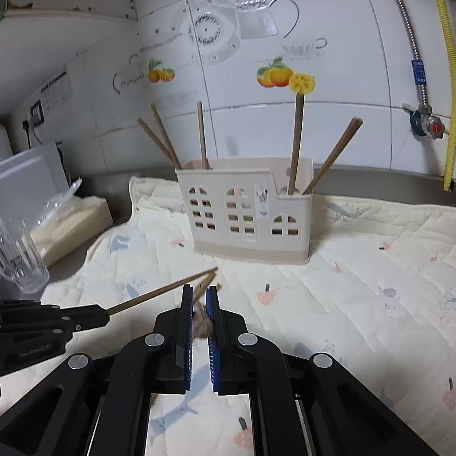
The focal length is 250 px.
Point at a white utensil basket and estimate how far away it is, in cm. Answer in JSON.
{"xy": [241, 213], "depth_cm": 33.0}
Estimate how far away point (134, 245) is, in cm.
45.6
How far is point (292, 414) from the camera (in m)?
0.046
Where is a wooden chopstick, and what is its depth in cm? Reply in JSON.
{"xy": [356, 121], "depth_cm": 18.4}
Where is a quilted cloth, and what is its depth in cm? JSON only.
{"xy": [379, 297], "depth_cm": 23.6}
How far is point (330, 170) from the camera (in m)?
0.350
